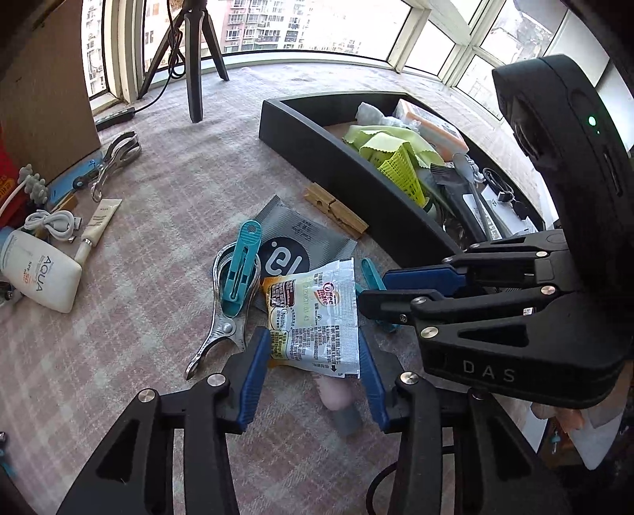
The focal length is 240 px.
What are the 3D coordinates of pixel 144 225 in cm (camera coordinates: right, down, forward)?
(-12.9, -3.3, 15.3)

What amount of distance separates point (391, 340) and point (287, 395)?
8.1 cm

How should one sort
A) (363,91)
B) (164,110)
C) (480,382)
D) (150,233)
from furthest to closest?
1. (363,91)
2. (164,110)
3. (150,233)
4. (480,382)

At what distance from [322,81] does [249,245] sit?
43.9 centimetres

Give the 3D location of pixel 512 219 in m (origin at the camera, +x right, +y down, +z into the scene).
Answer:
(0.263, -0.064, 0.235)

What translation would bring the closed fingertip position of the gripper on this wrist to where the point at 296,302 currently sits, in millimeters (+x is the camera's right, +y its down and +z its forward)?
(-9, -16, 1)

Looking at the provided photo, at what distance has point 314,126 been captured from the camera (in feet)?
0.593

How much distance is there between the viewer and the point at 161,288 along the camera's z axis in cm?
13.6

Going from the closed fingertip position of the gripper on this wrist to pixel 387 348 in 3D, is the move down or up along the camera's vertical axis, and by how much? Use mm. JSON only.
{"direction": "down", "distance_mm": 21}

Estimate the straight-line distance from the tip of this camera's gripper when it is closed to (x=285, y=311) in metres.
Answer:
0.019

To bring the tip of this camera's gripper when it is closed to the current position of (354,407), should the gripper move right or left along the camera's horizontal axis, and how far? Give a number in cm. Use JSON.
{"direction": "right", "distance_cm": 2.6}

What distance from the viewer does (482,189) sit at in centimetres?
28.9

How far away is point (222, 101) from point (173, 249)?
247mm

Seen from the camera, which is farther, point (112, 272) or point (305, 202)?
point (305, 202)

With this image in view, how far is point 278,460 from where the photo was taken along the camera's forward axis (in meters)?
0.106

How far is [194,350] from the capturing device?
0.126m

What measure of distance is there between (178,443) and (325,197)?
0.204m

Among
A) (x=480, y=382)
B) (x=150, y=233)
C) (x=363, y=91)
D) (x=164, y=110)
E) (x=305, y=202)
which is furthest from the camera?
(x=363, y=91)

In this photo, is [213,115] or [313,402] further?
[213,115]

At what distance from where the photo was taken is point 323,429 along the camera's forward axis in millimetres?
121

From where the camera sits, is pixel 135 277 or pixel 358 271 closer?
pixel 135 277

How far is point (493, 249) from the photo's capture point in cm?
12.1

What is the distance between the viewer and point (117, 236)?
14.2 centimetres

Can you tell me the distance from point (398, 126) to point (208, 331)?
300 mm

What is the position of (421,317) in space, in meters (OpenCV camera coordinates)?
(0.048, 0.022, 0.098)

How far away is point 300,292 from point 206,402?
0.263ft

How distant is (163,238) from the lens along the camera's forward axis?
153 mm
